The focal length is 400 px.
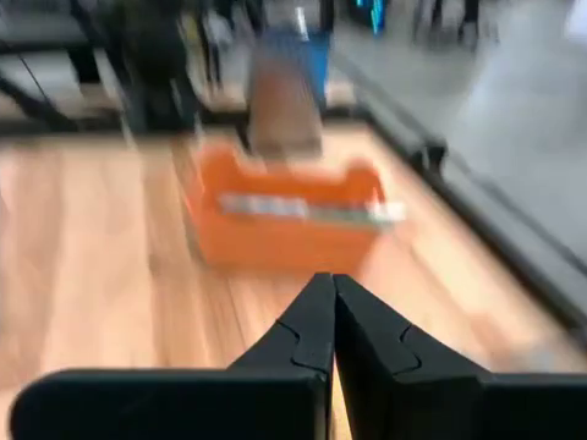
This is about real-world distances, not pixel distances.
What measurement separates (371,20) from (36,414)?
525.9 cm

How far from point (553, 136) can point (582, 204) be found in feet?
3.098

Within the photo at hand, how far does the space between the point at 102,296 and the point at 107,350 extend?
0.062 metres

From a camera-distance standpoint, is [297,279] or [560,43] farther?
[560,43]

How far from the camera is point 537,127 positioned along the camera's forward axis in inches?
122.28

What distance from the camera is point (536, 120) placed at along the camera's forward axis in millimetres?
3213

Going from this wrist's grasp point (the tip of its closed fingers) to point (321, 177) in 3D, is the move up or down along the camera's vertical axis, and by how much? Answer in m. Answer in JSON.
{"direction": "up", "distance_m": 0.071}

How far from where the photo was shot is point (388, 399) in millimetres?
61

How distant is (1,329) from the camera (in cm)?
34.4

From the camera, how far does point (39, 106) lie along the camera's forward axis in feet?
1.853

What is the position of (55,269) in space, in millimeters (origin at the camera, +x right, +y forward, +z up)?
(-241, 402, -50)

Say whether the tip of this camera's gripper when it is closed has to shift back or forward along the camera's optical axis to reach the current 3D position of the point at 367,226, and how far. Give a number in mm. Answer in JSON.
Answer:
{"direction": "forward", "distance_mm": 274}

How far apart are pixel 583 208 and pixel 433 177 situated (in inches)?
87.52

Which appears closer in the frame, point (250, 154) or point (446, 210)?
point (446, 210)

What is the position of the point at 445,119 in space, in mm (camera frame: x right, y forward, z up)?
(1168, 3049, 774)

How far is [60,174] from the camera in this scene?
53.0 cm

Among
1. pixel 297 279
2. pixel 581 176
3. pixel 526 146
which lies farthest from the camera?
pixel 526 146

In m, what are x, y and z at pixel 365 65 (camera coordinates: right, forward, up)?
(0.685, 3.813, 1.480)

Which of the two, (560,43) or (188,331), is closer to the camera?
(188,331)

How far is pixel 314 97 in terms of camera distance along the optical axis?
60.4cm

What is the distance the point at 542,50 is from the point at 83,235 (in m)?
5.940

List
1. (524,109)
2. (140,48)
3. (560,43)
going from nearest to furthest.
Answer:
(140,48) → (524,109) → (560,43)

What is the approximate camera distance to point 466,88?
362.1cm

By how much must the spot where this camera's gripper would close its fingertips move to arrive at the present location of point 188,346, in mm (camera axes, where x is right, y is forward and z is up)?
(-103, 242, -93)

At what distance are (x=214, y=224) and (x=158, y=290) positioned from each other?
0.094 metres

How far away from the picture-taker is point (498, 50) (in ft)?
15.210

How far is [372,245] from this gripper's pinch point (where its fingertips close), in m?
0.289
